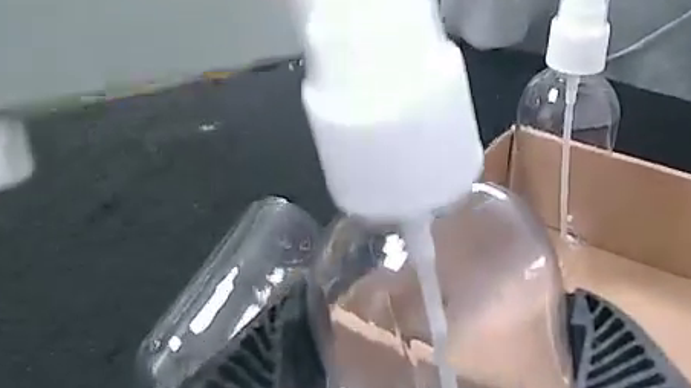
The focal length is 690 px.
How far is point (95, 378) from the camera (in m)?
0.274
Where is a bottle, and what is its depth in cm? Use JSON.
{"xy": [572, 103], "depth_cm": 28.6}
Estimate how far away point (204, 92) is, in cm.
47.0
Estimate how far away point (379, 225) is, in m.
0.108
